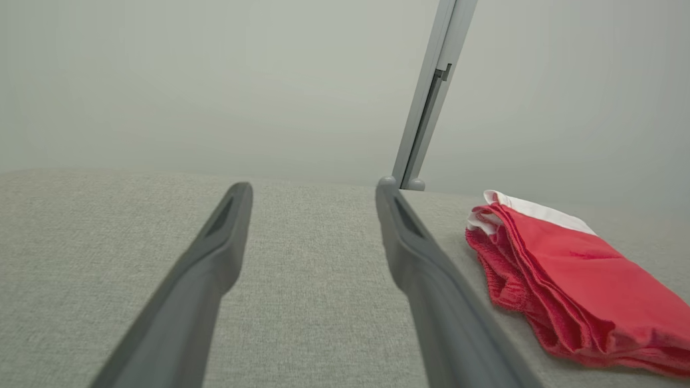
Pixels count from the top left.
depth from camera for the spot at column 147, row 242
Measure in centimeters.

Approximately 27.6 cm

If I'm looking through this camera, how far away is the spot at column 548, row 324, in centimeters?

Approximately 24.9 cm

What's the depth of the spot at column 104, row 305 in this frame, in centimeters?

Approximately 21.7 cm

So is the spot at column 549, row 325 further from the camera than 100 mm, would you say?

Yes

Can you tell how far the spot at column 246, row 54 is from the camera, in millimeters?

Approximately 587 mm

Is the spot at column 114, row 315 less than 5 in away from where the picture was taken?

No

